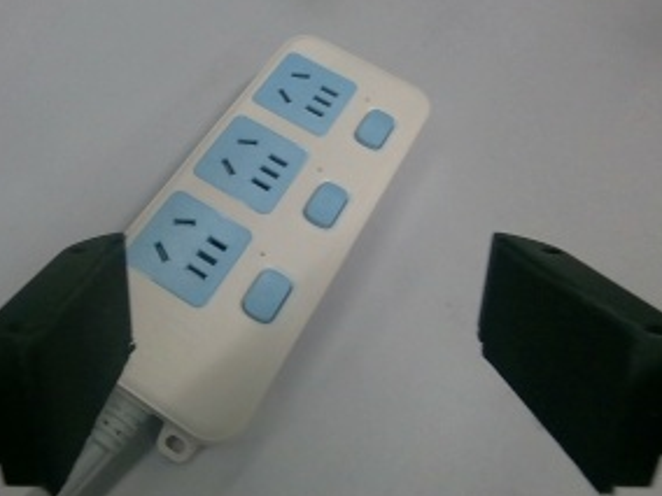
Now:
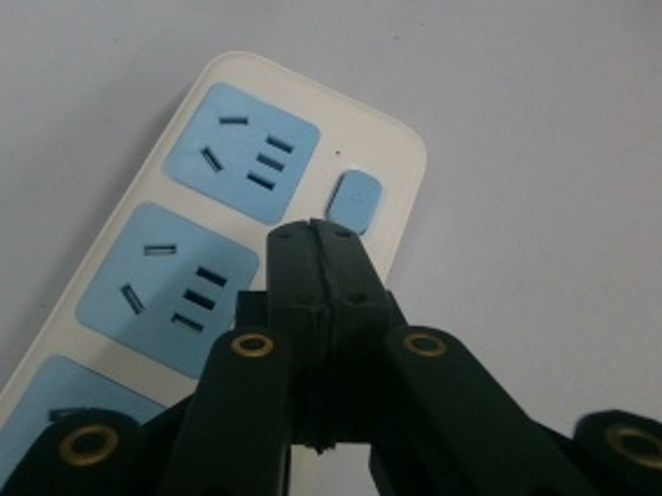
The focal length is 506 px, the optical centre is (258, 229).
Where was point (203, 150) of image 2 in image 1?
[279, 90]
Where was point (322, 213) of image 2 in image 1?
[353, 132]
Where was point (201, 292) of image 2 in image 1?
[270, 168]
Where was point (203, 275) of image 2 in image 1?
[272, 159]
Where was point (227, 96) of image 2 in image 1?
[297, 61]
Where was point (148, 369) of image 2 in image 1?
[234, 205]
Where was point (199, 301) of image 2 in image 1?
[268, 173]
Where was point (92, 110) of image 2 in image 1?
[205, 74]
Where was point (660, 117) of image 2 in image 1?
[632, 111]
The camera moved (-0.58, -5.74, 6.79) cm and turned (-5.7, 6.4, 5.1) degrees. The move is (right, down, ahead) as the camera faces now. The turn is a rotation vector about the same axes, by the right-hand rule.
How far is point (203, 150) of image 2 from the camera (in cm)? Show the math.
Match in image 1: (279, 90)
Lens distortion: small
With the camera's turn undone = (279, 90) rotated by (5.7, -6.4, -5.1) degrees = (207, 35)
Disparity in y = 35 - 150 = -115 px
Pixels from centre = 35 - 229 = -194 px
Depth = (focal length × move down - pixels from centre × move ahead) / disparity = (506 × (-5.74) - (-194) × 6.79) / (-115) = (-2904.44 - (-1317.26)) / (-115) = -1587.18 / (-115) = 13.8 cm
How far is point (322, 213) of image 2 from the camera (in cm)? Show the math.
Match in image 1: (353, 132)
Lens distortion: small
With the camera's turn undone = (353, 132) rotated by (5.7, -6.4, -5.1) degrees = (286, 75)
Disparity in y = 75 - 213 = -138 px
Pixels from centre = 75 - 229 = -154 px
Depth = (focal length × move down - pixels from centre × move ahead) / disparity = (506 × (-5.74) - (-154) × 6.79) / (-138) = (-2904.44 - (-1045.66)) / (-138) = -1858.78 / (-138) = 13.5 cm
